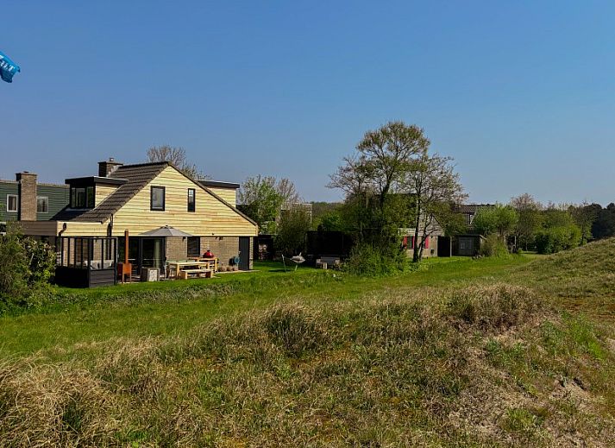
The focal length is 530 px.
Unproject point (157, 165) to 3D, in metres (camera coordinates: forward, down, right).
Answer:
(26.77, -2.97, -7.61)

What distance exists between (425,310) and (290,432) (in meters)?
4.92

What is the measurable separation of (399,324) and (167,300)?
1065 centimetres

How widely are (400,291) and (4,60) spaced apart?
11.0 metres

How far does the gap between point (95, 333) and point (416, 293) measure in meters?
7.33

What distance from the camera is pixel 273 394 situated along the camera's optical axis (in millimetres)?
6188

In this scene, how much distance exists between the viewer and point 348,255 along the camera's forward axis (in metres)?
34.7

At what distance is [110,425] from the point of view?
461cm

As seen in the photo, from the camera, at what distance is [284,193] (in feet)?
203

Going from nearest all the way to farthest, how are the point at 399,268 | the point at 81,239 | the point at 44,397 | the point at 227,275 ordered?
the point at 44,397 → the point at 81,239 → the point at 227,275 → the point at 399,268

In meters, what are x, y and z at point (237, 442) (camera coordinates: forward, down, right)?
(5.07, 2.09, -0.67)

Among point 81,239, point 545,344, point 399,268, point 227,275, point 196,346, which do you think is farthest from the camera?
point 399,268

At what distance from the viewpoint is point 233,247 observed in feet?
98.8

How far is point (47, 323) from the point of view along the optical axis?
13352 millimetres

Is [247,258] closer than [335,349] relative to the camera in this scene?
No

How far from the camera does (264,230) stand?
153 feet

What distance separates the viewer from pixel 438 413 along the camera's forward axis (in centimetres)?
636

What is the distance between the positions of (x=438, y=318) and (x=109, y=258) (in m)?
18.5

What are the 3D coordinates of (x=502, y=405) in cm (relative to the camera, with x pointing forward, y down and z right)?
(691, 237, 255)

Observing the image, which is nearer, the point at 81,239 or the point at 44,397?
the point at 44,397

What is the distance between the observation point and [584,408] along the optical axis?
7574 millimetres

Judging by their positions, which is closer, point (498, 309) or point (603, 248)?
point (498, 309)

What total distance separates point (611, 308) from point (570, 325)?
18.7ft
